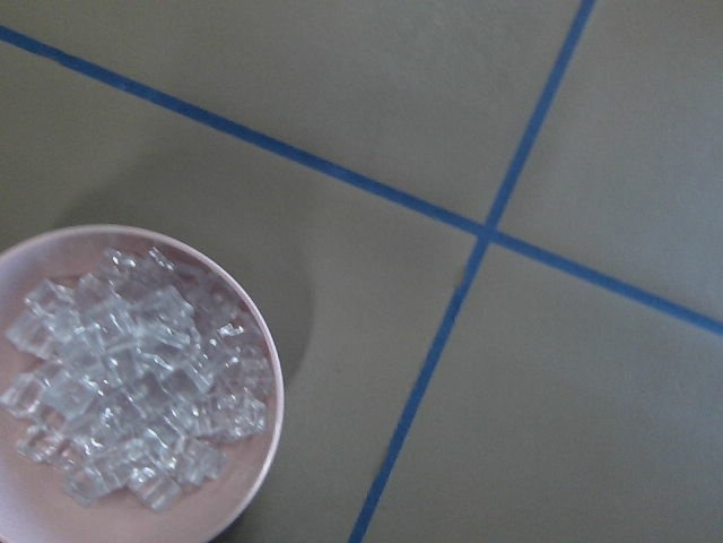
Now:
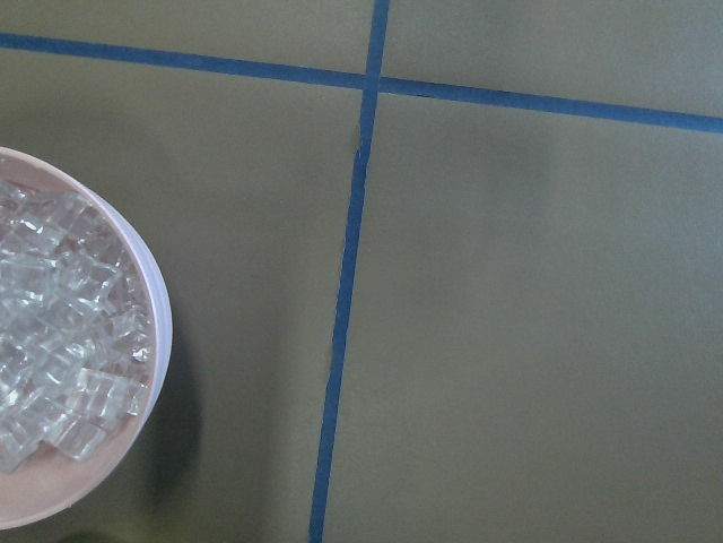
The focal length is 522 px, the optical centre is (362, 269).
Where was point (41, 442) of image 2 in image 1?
[124, 486]
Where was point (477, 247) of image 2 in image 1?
[535, 396]
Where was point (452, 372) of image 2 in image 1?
[485, 496]
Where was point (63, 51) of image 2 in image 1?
[223, 127]
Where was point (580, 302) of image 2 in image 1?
[606, 464]
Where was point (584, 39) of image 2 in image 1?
[672, 247]
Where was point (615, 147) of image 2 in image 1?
[671, 343]
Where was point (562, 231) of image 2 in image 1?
[609, 401]
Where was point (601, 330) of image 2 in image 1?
[617, 492]
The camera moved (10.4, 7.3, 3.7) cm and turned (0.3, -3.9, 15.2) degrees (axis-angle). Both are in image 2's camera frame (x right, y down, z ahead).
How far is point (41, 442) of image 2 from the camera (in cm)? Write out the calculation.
In image 1: (124, 486)
Lens distortion: small
Corrected for the turn = (124, 486) rotated by (-0.3, 3.9, -15.2) degrees = (228, 533)
Parallax in x = 228 - 41 = 187 px
Pixels from centre = 228 - 362 = -134 px
Depth = (focal length * move right - pixels from centre * move ahead) / parallax = (522 * 10.4 - (-134) * 3.7) / 187 = (5428.8 - (-495.8)) / 187 = 5924.6 / 187 = 31.7 cm
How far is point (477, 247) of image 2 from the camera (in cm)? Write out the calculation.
In image 1: (535, 396)
Lens distortion: small
Corrected for the turn = (535, 396) rotated by (-0.3, 3.9, -15.2) degrees = (604, 346)
Parallax in x = 604 - 477 = 127 px
Pixels from centre = 604 - 362 = 242 px
Depth = (focal length * move right - pixels from centre * move ahead) / parallax = (522 * 10.4 - 242 * 3.7) / 127 = (5428.8 - 895.4) / 127 = 4533.4 / 127 = 35.7 cm
